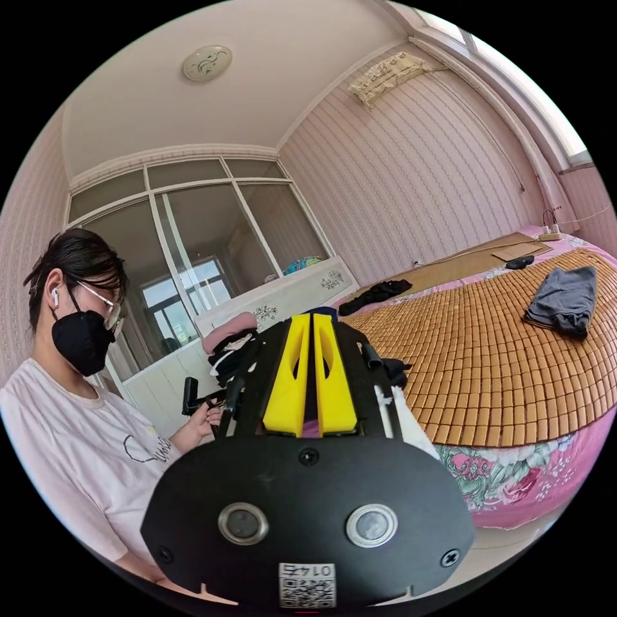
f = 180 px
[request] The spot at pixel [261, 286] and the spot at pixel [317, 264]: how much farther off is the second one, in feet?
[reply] 1.7
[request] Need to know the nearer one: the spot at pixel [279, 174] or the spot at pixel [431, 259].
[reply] spot at pixel [431, 259]
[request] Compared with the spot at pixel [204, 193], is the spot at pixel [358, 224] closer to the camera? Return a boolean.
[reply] False
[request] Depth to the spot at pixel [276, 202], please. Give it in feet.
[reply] 7.6
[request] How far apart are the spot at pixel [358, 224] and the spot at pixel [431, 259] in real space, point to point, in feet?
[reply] 3.4
